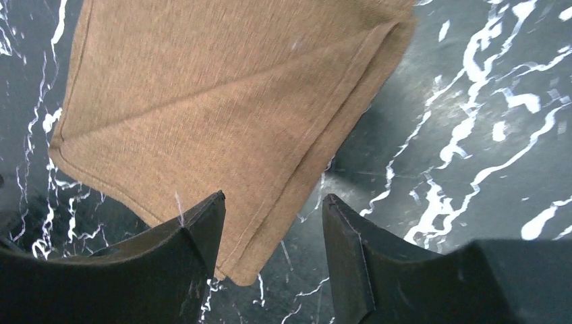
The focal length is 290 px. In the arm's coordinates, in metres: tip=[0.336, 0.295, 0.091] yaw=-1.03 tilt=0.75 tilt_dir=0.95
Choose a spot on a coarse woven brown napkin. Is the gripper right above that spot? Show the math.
Coarse woven brown napkin: pixel (223, 88)
Spot straight below the gripper: (304, 173)
Offset right in the image ≈ -0.063 m
Offset up in the image ≈ 0.060 m
Image right, in the arm's axes = (cos(yaw), sin(yaw)) = (cos(-1.03), sin(-1.03)) = (0.515, -0.857)
Image up, in the arm's axes = (-sin(yaw), cos(yaw)) = (0.857, 0.515)
Move = offset right × image right + offset up × image up = -0.063 × (0.515, -0.857) + 0.060 × (0.857, 0.515) = (0.019, 0.085) m
New position = tip + move = (0.336, 0.295) + (0.019, 0.085) = (0.355, 0.380) m
Distance to move = √(0.019² + 0.085²) = 0.087 m
Lined up (within 0.02 m)? 0.087 ≥ 0.02, so no
